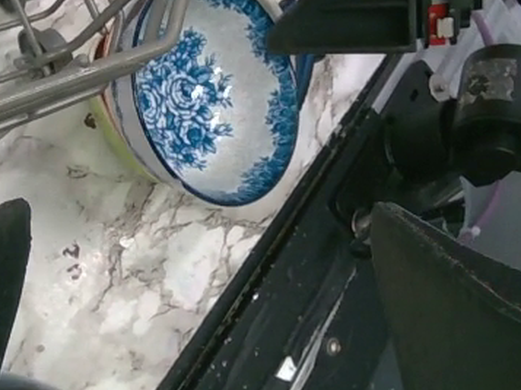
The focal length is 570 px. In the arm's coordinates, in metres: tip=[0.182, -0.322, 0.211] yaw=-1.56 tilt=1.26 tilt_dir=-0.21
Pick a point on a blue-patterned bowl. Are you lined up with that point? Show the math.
Blue-patterned bowl: pixel (215, 102)
Spot straight below the gripper: (9, 274)
Gap right in the image ≈ 0.090 m
Gap up in the image ≈ 0.097 m
Image right, in the arm's axes = (cos(yaw), sin(yaw)) = (cos(-1.56), sin(-1.56)) = (0.011, -1.000)
Image up, in the arm's axes = (-sin(yaw), cos(yaw)) = (1.000, 0.011)
Move = gap right × image right + gap up × image up = 0.090 × (0.011, -1.000) + 0.097 × (1.000, 0.011) = (0.098, -0.089) m
Target = tip + move = (0.182, -0.322) + (0.098, -0.089) = (0.280, -0.411) m
Length of the move = √(0.098² + (-0.089)²) = 0.132 m
Lined up (within 0.02 m)? 0.132 ≥ 0.02, so no
